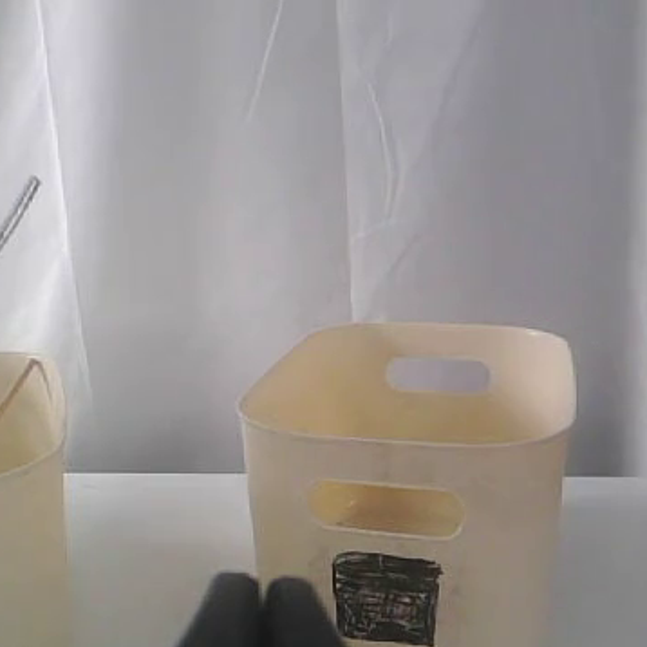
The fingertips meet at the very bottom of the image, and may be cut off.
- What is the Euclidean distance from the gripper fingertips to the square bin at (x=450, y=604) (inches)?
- 14.0 inches
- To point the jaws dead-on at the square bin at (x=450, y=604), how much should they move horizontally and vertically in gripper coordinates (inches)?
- 3.9 inches to the right, then 7.2 inches down
